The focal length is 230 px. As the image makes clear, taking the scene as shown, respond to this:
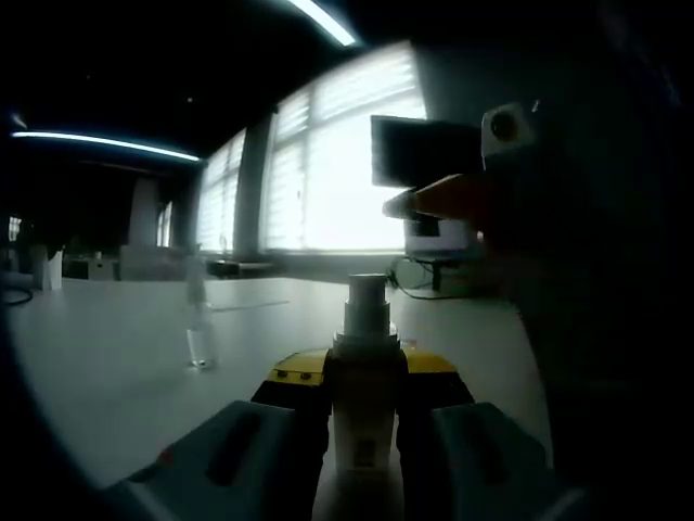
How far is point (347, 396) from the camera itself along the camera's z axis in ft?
0.28

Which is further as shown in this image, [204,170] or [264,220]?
[204,170]

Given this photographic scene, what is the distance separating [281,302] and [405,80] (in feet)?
5.90

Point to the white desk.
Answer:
(108,359)

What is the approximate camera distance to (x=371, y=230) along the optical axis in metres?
1.54

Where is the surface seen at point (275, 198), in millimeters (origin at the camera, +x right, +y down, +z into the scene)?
(-757, -514, 2137)

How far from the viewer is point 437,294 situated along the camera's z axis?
73.6cm

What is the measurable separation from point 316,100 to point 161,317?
2.31m

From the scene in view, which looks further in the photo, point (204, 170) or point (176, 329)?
point (204, 170)

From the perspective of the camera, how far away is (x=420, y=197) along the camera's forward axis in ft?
0.36

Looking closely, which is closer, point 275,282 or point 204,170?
point 275,282

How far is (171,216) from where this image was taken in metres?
4.23

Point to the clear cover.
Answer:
[198,315]

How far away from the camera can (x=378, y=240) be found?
1506mm

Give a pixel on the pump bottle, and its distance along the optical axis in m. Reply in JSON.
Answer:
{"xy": [365, 375], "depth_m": 0.085}

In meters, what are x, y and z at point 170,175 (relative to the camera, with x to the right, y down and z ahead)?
(-3.778, -1.557, 3.476)

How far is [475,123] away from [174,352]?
61.09 inches

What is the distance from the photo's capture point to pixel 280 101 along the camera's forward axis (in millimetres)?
2289

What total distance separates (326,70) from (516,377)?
2.74m

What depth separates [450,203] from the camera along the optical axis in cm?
11.4
